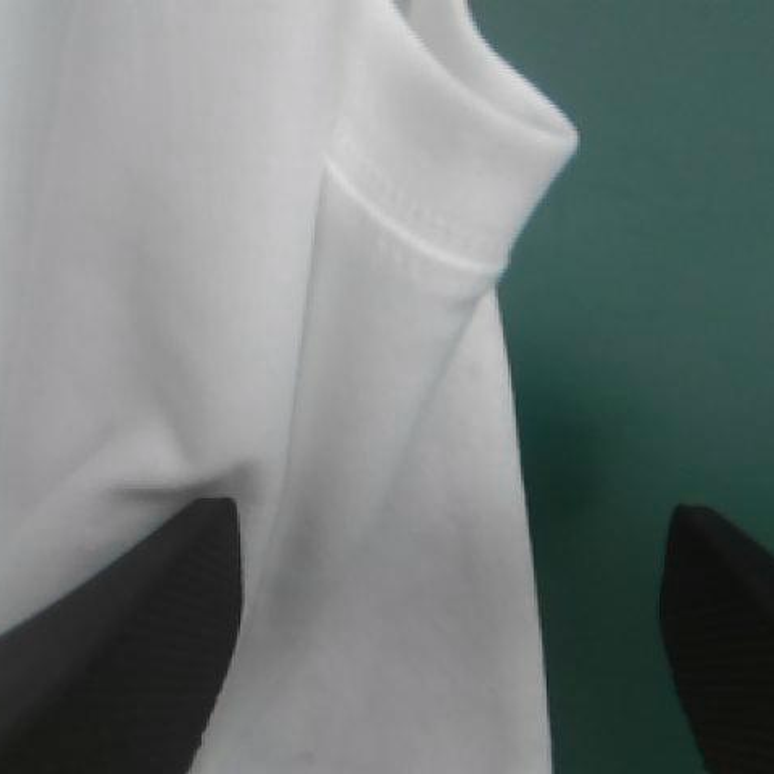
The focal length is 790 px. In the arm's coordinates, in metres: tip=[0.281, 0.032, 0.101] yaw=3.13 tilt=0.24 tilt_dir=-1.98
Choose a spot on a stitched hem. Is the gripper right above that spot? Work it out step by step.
Stitched hem: pixel (447, 210)
Where the gripper would land: (440, 509)
Offset right in the image ≈ -0.001 m
Offset up in the image ≈ 0.053 m
Image right, in the arm's axes = (cos(yaw), sin(yaw)) = (cos(3.13), sin(3.13)) = (-1.000, 0.012)
Image up, in the arm's axes = (-sin(yaw), cos(yaw)) = (-0.012, -1.000)
Move = offset right × image right + offset up × image up = -0.001 × (-1.000, 0.012) + 0.053 × (-0.012, -1.000) = (0.000, -0.053) m
New position = tip + move = (0.281, 0.032) + (0.000, -0.053) = (0.281, -0.021) m
Distance to move = √(0.000² + (-0.053)²) = 0.053 m
Lined up (within 0.02 m)? 0.053 ≥ 0.02, so no
